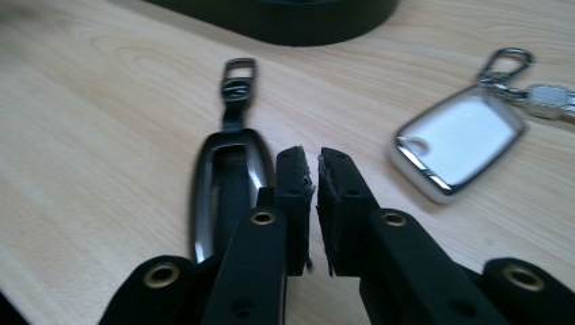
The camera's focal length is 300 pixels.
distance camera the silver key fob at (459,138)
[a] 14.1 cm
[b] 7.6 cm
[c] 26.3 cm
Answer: [a]
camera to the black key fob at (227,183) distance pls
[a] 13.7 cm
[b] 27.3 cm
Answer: [a]
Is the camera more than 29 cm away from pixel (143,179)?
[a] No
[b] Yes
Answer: [a]
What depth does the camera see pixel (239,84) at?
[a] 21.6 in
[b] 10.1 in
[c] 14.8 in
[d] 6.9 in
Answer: [d]
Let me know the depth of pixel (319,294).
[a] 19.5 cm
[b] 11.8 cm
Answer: [b]
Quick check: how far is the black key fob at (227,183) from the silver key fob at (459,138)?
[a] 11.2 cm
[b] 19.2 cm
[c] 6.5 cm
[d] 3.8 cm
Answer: [a]
